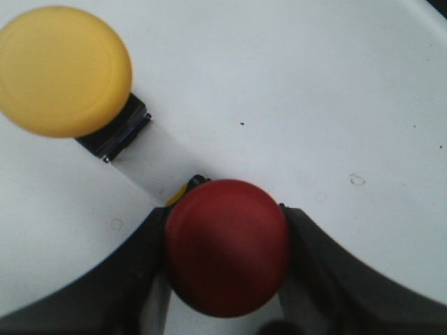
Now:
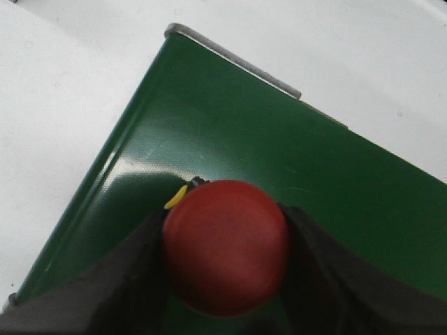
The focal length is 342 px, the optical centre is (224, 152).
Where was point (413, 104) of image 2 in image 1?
out of view
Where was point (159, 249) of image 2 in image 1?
on the gripper
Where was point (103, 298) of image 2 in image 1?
on the gripper
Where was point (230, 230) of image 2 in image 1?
moved
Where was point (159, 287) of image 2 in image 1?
on the gripper
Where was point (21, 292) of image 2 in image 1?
out of view
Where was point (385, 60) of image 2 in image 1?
out of view
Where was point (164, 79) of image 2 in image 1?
out of view
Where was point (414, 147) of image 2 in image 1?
out of view
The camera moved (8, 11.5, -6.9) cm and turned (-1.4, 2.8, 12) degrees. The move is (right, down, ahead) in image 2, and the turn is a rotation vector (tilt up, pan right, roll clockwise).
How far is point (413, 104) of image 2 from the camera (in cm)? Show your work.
In image 1: out of view, so can't triangulate
Depth ≈ 28.7 cm
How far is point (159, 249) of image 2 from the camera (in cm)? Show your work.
In image 1: it moves with the camera, so can't triangulate
Depth ≈ 10.3 cm
